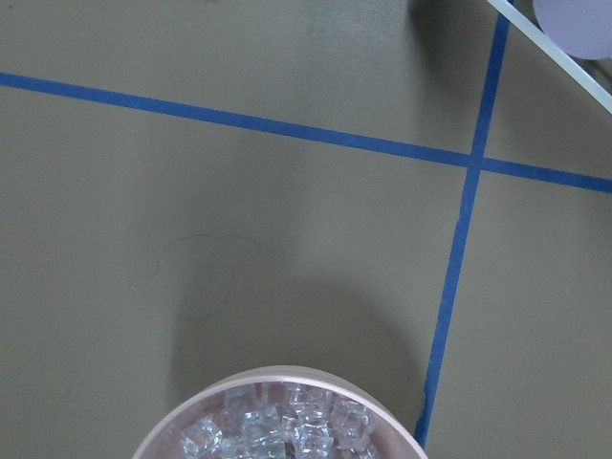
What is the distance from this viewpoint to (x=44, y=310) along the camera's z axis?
0.36m

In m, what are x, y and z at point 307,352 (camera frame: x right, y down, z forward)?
(0.000, 0.098, 0.350)

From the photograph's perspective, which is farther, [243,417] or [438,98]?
[438,98]

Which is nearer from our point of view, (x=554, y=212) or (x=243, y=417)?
(x=243, y=417)

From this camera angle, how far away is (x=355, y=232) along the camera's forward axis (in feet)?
1.13

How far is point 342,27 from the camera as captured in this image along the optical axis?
338 millimetres

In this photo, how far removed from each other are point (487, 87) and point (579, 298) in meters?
0.18

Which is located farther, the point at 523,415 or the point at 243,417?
the point at 523,415

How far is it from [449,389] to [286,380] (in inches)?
6.19

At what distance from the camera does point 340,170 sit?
13.51 inches

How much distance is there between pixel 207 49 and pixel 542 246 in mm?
300

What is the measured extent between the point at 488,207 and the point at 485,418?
16.6cm

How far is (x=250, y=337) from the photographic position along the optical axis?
0.35 meters

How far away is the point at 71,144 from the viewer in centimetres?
35.0

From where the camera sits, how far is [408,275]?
34.4 cm

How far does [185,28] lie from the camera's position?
0.34m

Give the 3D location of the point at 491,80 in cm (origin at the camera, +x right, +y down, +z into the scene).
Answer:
(14.0, -11.2, 33.6)

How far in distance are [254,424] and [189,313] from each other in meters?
0.10

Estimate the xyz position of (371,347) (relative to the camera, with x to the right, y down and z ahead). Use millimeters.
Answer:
(51, 94, 348)

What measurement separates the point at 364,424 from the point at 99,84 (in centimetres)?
32.6

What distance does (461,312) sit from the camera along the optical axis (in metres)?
0.34
